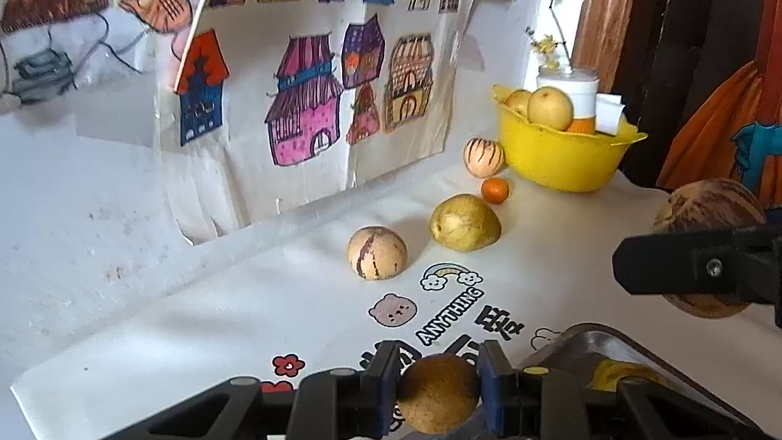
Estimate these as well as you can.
**Question:** Which half of the frame is the worse place to drop a tool that must not touch the part of the yellow bowl at (563, 160), right or left?
(A) right
(B) left
**Answer:** (A)

**Question:** If the yellow bowl at (563, 160) were slid straight up to the top edge of the photo, would it still be in the left half?
(A) no
(B) yes
**Answer:** (A)

**Question:** If this picture were rotated 90 degrees clockwise, which of the yellow-green mango or the small round brown fruit at (438, 402) would be further left?
(A) the small round brown fruit
(B) the yellow-green mango
**Answer:** (A)

